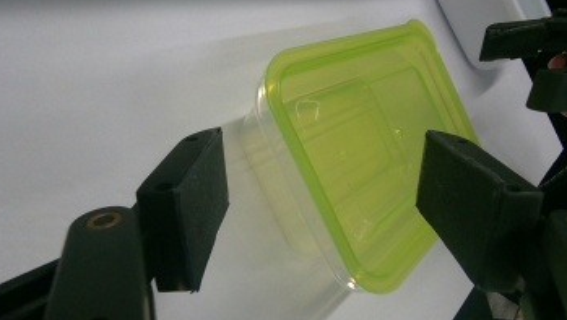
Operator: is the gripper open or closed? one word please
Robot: open
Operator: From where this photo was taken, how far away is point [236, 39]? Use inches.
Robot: 7.7 inches
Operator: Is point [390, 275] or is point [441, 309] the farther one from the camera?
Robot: point [441, 309]
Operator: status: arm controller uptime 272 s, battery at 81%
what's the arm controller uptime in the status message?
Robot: the arm controller uptime is 272 s.
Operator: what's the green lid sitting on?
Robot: a clear plastic container
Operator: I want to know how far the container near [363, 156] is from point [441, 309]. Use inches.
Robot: 4.7 inches
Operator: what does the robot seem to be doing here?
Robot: reaching to grasp something
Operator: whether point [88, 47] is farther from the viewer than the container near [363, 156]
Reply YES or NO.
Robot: NO
